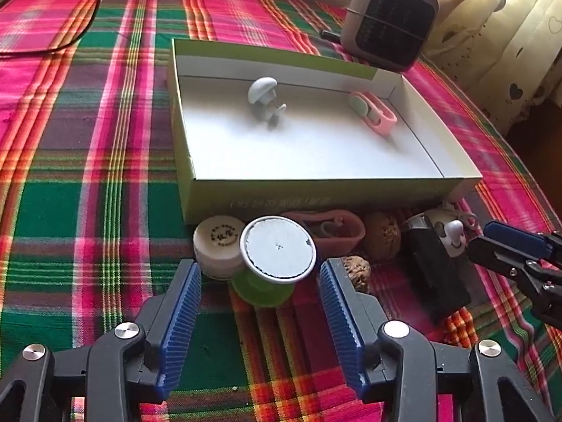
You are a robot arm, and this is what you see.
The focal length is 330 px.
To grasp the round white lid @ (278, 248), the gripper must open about 1.3 inches.
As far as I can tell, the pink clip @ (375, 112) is 10.9 inches from the camera.
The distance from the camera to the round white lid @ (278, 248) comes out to 5.4 inches.
